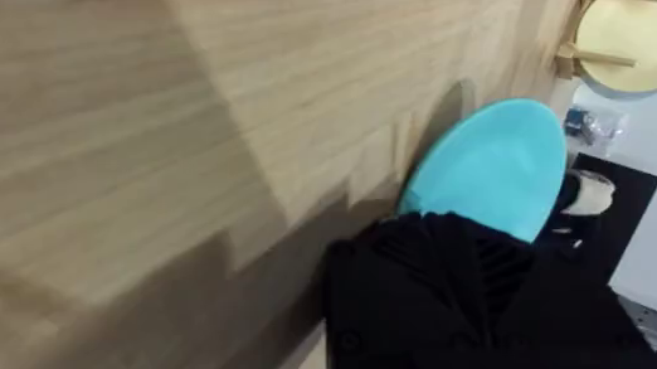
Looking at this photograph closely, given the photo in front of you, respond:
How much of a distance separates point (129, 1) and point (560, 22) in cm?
45.5

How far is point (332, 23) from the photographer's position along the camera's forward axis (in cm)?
10.9

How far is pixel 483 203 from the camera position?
0.22 meters

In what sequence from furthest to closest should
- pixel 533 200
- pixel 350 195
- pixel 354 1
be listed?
1. pixel 533 200
2. pixel 350 195
3. pixel 354 1

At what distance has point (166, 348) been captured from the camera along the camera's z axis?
9.7 cm

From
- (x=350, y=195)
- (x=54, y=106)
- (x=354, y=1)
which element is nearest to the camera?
(x=54, y=106)

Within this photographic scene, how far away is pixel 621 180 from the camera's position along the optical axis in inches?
87.25

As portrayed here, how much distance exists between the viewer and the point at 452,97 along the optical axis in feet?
0.65

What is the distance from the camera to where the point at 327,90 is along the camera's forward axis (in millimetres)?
118

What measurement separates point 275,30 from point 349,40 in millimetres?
31

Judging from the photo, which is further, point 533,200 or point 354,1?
point 533,200

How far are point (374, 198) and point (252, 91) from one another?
100 millimetres

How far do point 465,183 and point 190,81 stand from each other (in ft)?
0.52

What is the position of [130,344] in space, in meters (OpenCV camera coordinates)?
(-0.038, 0.031, 0.087)

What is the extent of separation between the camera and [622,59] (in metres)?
0.48

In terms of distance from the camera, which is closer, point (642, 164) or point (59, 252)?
point (59, 252)

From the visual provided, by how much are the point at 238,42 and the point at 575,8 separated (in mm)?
514

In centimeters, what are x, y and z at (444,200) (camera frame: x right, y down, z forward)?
(5.2, 0.7, 20.8)

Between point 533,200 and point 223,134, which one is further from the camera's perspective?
point 533,200

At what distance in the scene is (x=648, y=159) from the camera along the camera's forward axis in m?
2.28

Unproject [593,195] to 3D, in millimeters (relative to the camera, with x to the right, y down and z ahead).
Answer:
(936, 40, 1650)

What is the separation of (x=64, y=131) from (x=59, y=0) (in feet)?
0.06

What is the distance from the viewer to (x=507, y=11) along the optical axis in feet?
0.82
